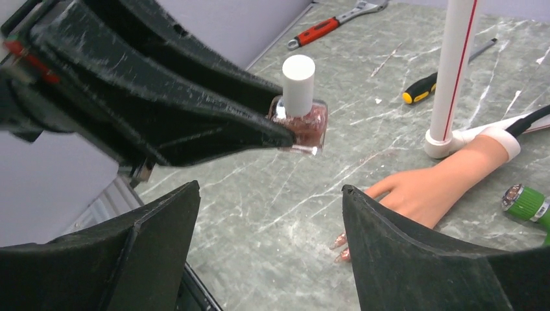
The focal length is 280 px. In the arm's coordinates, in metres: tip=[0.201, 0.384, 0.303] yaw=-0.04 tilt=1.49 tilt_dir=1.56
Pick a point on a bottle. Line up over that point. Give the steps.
Bottle: pixel (298, 113)
Going straight down, the gripper lands at: (356, 286)
Gap right in the picture ≈ 0.023 m (measured in the arm's xy plane; from this camera angle, the point appears left of the landing spot)
Gap up in the picture ≈ 0.036 m
Picture right, in the arm's axes = (cos(yaw), sin(yaw)) = (cos(-0.04), sin(-0.04)) = (0.999, -0.040)
Picture up, in the arm's axes = (-sin(yaw), cos(yaw)) = (0.040, 0.999)
Move = gap right * picture right + gap up * picture up = 0.023 * (0.999, -0.040) + 0.036 * (0.040, 0.999) = (0.024, 0.035) m
Goal = tip + move = (0.201, 0.384) + (0.024, 0.035) = (0.225, 0.419) m
Length of the move = sqrt(0.024^2 + 0.035^2) = 0.042 m
Lined up before moving (within 0.02 m)? 0.042 >= 0.02, so no
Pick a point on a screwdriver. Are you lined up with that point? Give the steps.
Screwdriver: pixel (423, 87)
Going straight down, the gripper lands at: (356, 286)
Gap right in the picture ≈ 0.159 m
Gap up in the picture ≈ 0.289 m
Picture right, in the arm's axes = (cos(yaw), sin(yaw)) = (cos(-0.04), sin(-0.04)) = (0.999, -0.040)
Picture up, in the arm's axes = (-sin(yaw), cos(yaw)) = (0.040, 0.999)
Move = gap right * picture right + gap up * picture up = 0.159 * (0.999, -0.040) + 0.289 * (0.040, 0.999) = (0.170, 0.282) m
Goal = tip + move = (0.201, 0.384) + (0.170, 0.282) = (0.371, 0.666) m
Length of the move = sqrt(0.170^2 + 0.282^2) = 0.329 m
Lined up (within 0.02 m)? 0.329 >= 0.02, so no
